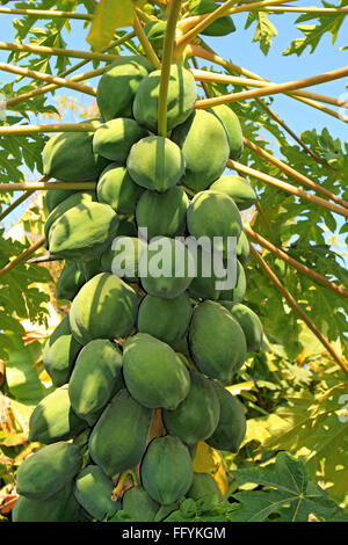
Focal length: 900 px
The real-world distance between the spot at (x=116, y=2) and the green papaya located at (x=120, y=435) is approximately 3.0 ft.
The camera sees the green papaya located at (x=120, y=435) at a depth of 6.5 ft.
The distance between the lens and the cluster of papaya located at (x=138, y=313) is 6.9 ft.
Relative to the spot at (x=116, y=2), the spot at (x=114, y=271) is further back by 1.2 ft.
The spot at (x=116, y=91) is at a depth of 7.5 ft.
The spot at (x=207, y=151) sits 7.3 ft from the camera.
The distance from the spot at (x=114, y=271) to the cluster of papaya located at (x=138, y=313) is 0.4 ft.
